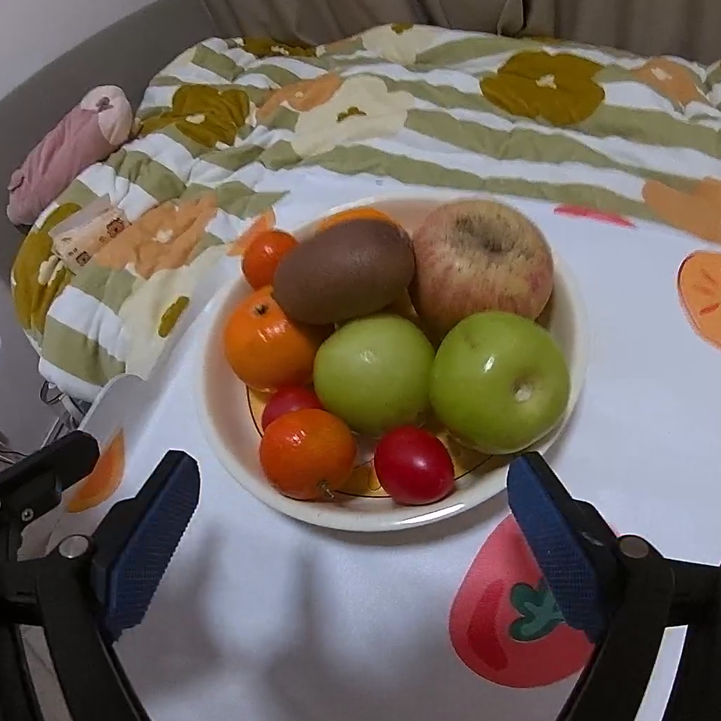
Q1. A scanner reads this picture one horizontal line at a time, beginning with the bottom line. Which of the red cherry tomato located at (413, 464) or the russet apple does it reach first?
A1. the red cherry tomato

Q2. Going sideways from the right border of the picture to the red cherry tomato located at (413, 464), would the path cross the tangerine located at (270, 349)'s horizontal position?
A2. no

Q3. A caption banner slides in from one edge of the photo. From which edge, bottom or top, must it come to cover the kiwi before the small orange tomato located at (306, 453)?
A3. top

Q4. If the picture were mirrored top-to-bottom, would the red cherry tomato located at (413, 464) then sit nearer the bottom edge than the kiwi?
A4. no

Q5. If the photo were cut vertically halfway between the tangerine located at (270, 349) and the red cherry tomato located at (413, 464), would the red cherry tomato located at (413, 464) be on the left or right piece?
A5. right

